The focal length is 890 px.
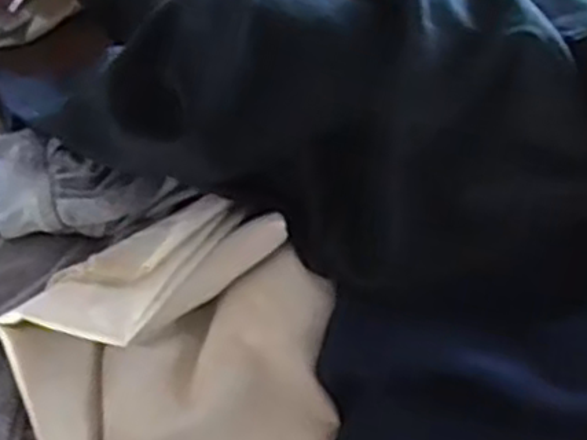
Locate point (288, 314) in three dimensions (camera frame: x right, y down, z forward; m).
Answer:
(-0.003, 0.054, 0.519)

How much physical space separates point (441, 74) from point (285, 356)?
0.184m

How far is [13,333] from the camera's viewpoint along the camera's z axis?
0.479m

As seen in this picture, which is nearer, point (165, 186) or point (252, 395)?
point (252, 395)

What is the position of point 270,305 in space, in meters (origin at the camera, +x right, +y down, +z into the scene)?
(-0.013, 0.050, 0.523)

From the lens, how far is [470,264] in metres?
0.505

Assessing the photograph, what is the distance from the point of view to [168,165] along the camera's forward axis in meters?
0.516

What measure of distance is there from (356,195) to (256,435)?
144 millimetres

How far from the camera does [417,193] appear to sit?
1.665ft

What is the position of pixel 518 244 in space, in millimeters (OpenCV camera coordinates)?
(128, 14, 499)

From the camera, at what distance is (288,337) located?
0.511m

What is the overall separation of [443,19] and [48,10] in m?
0.638

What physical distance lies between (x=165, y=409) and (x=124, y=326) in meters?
0.060

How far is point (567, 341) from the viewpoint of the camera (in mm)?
485

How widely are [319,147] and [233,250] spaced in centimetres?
7.8

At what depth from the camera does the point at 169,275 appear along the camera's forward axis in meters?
0.489

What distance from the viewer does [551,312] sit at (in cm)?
49.4

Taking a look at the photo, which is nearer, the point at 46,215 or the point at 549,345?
the point at 549,345

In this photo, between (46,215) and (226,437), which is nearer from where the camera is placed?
(226,437)

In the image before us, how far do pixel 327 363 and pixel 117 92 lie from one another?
0.196m

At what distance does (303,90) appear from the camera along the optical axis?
0.508 metres
